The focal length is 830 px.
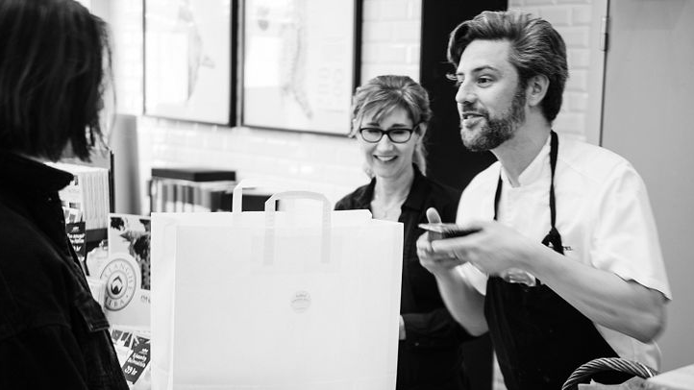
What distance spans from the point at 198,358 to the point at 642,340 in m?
0.98

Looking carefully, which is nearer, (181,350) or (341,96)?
(181,350)

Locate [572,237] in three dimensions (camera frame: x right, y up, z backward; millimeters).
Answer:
(536, -102, -1971)

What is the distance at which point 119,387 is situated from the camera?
123cm

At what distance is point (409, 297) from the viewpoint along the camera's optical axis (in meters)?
2.45

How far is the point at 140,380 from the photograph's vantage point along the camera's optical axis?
1.79m

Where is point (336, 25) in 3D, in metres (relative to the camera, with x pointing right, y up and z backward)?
(-0.05, 0.77, -3.76)

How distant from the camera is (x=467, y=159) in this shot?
133 inches

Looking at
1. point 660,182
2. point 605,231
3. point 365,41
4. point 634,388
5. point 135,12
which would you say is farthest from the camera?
point 135,12

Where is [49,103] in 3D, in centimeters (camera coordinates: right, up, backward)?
(-40, 12, -111)

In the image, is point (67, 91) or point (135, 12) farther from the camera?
point (135, 12)

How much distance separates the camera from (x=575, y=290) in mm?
1811

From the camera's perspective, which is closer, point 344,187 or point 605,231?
point 605,231

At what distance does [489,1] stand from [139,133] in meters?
2.66

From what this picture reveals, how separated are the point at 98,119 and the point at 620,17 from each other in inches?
93.9

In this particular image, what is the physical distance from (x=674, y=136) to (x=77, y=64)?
2.37m

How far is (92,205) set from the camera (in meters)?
2.17

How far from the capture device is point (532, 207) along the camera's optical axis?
2.11m

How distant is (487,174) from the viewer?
2.35 meters

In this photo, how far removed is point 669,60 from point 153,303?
84.6 inches

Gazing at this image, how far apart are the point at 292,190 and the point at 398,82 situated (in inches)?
44.1

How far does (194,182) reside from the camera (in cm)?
420

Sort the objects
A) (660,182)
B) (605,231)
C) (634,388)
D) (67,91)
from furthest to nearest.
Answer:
(660,182), (605,231), (634,388), (67,91)
